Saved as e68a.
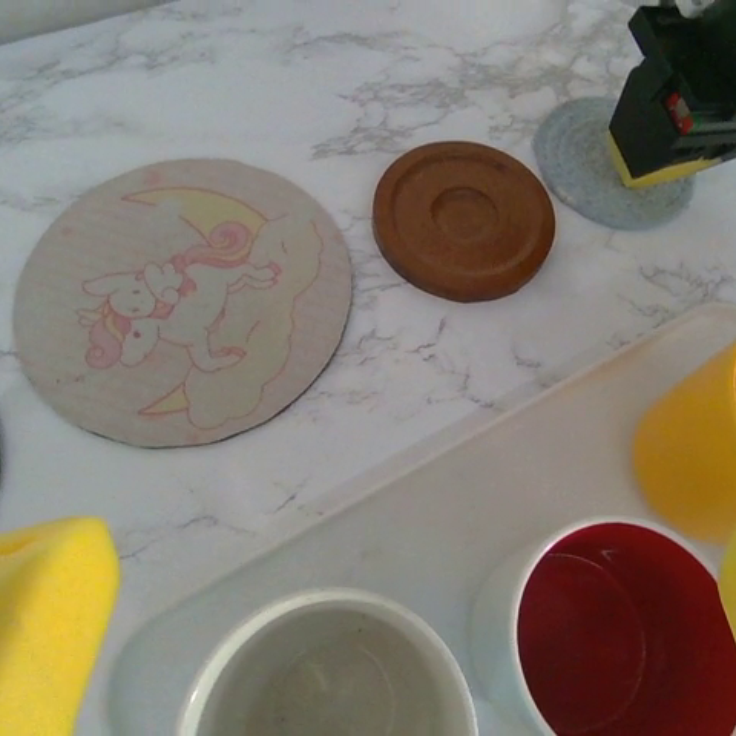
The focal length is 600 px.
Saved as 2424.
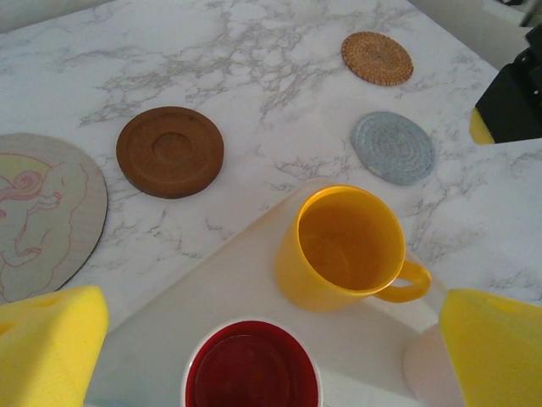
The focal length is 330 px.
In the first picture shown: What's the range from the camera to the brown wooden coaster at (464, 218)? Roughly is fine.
about 36 centimeters
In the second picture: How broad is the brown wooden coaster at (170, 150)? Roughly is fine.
about 11 centimeters
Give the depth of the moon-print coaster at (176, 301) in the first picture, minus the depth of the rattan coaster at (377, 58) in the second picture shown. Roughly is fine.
-15 centimeters
